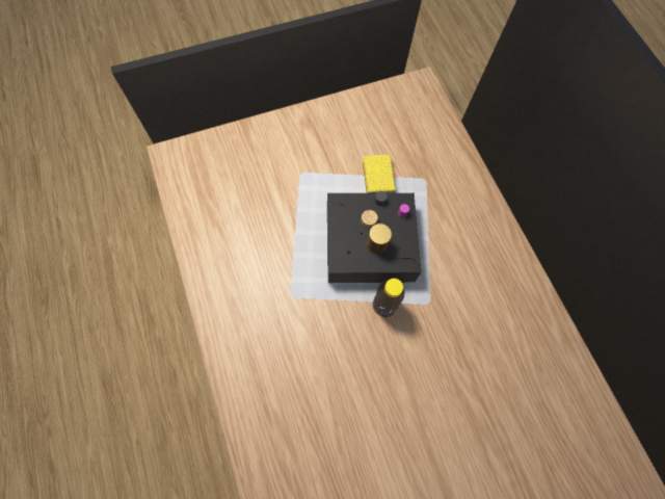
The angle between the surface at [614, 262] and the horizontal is 90°.
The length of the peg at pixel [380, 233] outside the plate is 5.4 centimeters.
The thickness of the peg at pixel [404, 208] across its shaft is 1.8 centimeters.
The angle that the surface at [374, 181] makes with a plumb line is 90°.
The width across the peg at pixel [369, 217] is 3.1 centimeters.
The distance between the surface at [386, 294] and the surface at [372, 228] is 12.5 centimeters.
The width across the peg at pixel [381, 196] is 2.3 centimeters.
